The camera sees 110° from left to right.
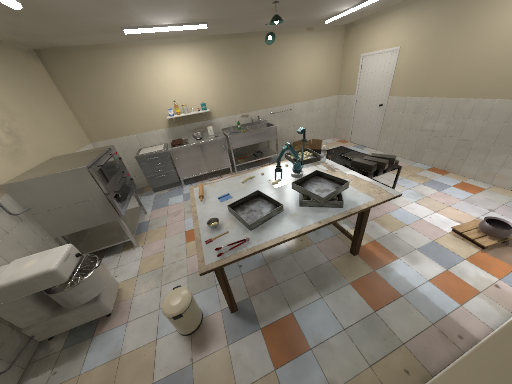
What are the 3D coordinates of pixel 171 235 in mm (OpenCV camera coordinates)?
(-1306, 672, 2789)

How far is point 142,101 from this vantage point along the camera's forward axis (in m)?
3.625

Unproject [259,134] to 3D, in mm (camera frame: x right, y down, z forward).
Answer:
(81, -1325, 4158)

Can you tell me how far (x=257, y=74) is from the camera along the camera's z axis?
413.6 cm

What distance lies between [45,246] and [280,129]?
4.838 metres

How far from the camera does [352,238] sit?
2.054 m

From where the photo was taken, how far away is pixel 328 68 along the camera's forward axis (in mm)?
4654

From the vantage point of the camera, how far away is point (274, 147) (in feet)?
16.898

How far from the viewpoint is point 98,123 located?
3.541m

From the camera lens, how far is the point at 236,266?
2.175 meters

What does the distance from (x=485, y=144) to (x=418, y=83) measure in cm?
149.1

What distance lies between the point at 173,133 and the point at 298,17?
10.816ft

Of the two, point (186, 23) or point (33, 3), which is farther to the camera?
point (186, 23)

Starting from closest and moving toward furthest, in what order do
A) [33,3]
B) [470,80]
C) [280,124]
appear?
[33,3], [470,80], [280,124]

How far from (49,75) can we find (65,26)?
1411 mm

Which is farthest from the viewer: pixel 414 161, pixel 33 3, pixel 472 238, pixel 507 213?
pixel 414 161

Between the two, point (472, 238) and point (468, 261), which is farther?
point (472, 238)

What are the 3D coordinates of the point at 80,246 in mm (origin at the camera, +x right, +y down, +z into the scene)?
(-2502, 777, 2573)

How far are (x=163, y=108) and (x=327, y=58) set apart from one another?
4.131 meters

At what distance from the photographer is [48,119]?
2.711m

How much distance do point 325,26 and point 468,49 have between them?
9.034 feet

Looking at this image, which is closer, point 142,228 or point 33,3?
point 33,3

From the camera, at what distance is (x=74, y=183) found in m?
2.005
